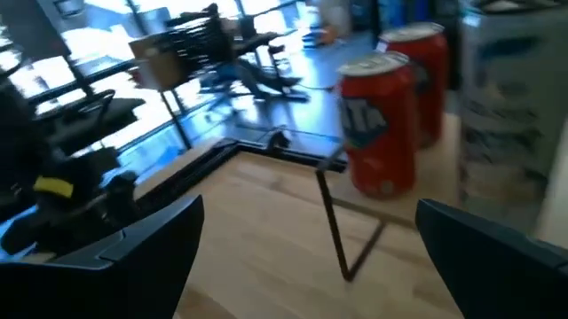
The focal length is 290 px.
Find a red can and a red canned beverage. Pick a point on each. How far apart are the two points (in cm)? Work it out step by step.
Red can: at (417, 40), depth: about 26.8 cm
Red canned beverage: at (377, 100), depth: about 22.4 cm
Difference in the image plane: about 8.3 cm
Depth difference = 26.8 - 22.4 = 4.4 cm
Total distance = sqrt(difference in the image plane^2 + depth difference^2) = sqrt(8.3^2 + 4.4^2) = 9.4 cm
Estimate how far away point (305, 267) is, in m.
0.42
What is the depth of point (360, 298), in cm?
35.5
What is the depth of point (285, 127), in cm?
302.2
